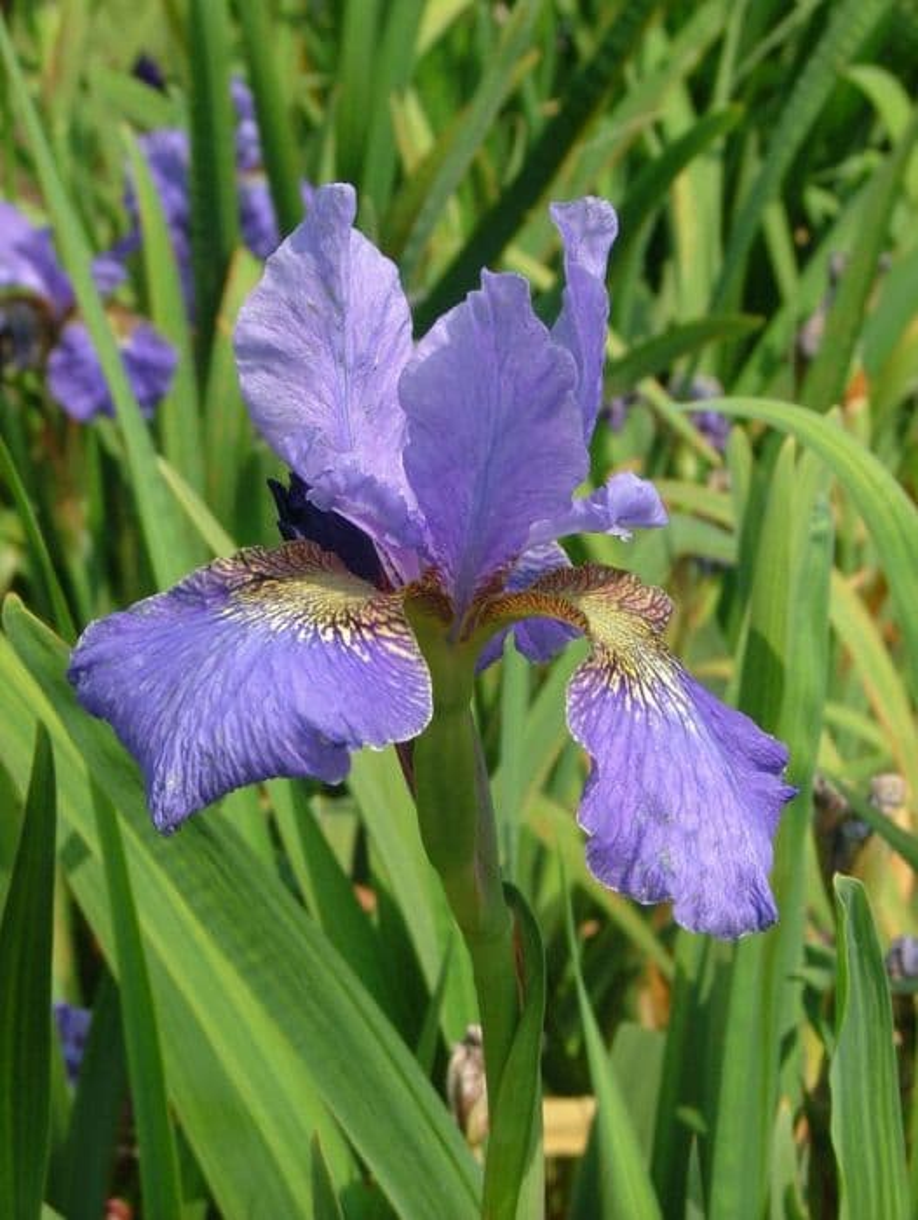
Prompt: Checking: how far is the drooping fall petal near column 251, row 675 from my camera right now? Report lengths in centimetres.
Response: I'd estimate 29.0 centimetres.

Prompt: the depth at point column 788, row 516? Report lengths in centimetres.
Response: 39.1 centimetres from the camera.

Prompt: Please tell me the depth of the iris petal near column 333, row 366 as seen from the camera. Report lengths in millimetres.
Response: It's 330 millimetres away.

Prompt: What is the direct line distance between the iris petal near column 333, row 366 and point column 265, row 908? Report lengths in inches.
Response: 2.9 inches

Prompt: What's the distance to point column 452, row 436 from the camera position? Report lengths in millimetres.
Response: That's 312 millimetres.

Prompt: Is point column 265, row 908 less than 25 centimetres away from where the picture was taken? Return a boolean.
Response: False

